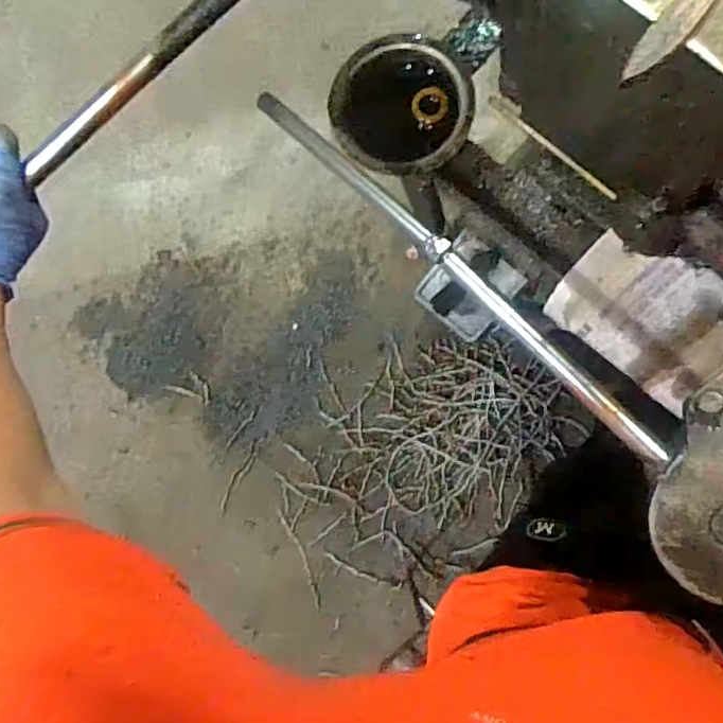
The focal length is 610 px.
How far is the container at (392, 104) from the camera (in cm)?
58.2
